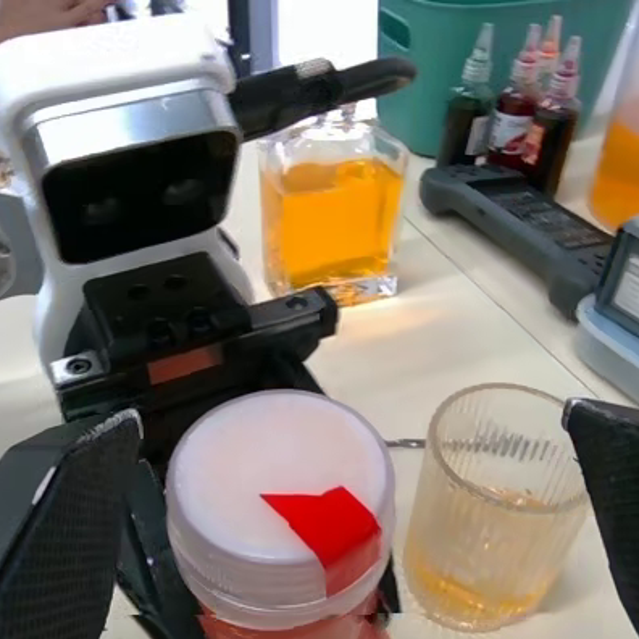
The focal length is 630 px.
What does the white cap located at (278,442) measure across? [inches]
1.2 in

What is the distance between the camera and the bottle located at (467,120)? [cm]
55.7 cm

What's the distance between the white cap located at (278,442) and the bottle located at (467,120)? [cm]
54.3 cm

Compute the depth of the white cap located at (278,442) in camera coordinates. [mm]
97 mm

